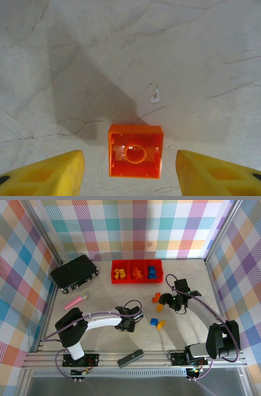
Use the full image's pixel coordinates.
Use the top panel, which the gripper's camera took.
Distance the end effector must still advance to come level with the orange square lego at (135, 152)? About 7 millimetres
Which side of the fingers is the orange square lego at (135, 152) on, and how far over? Right 4 millimetres
